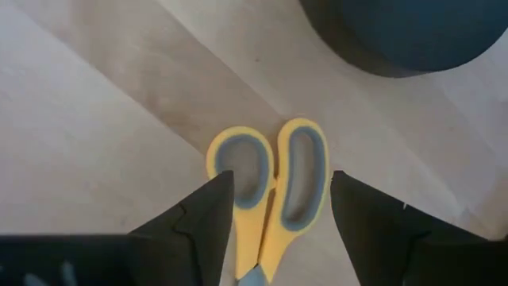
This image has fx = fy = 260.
hand-frame displacement to the yellow-handled scissors @ 250,226 ... 1.3 cm left, 4.0 cm down, 2.6 cm forward.
